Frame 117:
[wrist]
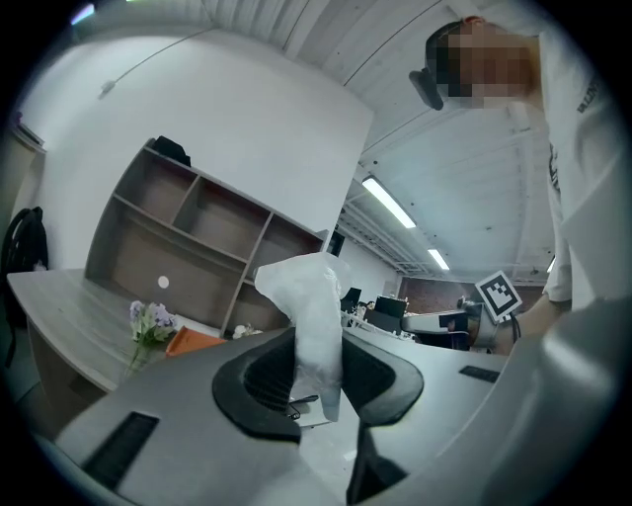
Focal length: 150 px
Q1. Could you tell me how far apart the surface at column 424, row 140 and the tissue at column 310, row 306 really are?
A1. 2.092 meters.

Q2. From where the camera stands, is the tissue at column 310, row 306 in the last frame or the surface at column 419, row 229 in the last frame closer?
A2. The tissue at column 310, row 306 in the last frame.

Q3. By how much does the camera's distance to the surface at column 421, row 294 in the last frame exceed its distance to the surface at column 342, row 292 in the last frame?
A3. 4.171 meters.

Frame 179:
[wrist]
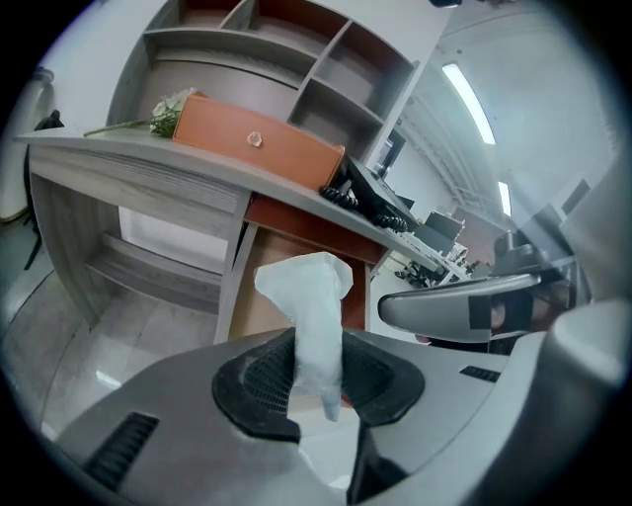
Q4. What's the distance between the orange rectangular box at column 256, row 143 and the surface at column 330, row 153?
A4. 0.102 meters.

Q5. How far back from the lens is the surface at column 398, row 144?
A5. 2.712 meters.

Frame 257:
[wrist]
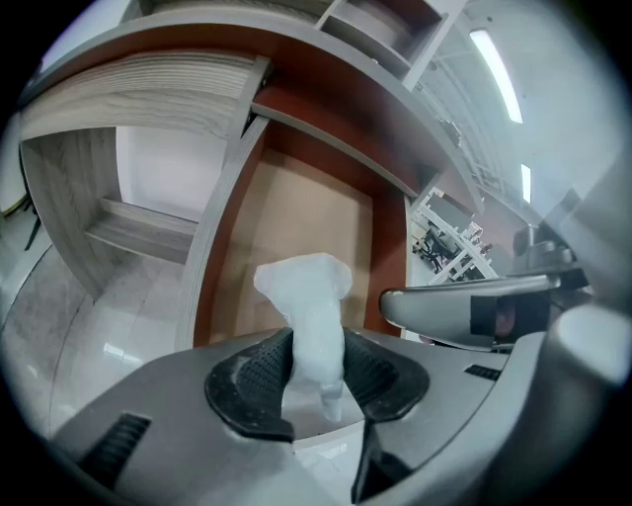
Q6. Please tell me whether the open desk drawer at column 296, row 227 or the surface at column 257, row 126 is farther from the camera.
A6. The open desk drawer at column 296, row 227.

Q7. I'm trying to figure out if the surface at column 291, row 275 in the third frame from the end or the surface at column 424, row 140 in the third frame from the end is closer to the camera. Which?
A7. The surface at column 291, row 275 in the third frame from the end.

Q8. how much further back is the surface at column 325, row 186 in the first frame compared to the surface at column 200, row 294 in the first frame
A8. 0.303 meters.

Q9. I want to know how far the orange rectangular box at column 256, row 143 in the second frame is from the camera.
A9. 0.158 meters.

